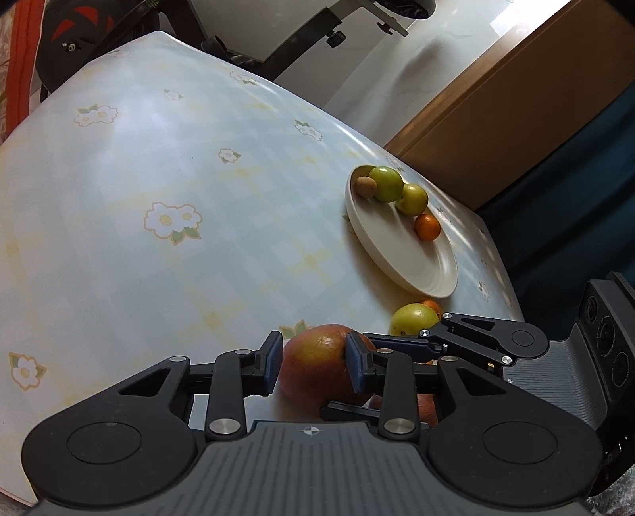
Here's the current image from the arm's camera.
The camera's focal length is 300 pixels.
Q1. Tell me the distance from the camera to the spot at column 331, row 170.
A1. 35.4 cm

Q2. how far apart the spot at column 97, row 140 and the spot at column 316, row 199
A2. 22.2 cm

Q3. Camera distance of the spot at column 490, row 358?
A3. 13.5 cm

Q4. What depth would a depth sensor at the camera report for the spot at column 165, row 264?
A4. 17.6 cm

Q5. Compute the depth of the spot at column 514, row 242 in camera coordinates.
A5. 66.3 cm

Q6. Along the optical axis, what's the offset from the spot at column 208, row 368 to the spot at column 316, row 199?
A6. 20.8 cm

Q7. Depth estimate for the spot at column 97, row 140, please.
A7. 18.1 cm

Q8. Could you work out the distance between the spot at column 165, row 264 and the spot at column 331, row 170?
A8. 24.4 cm

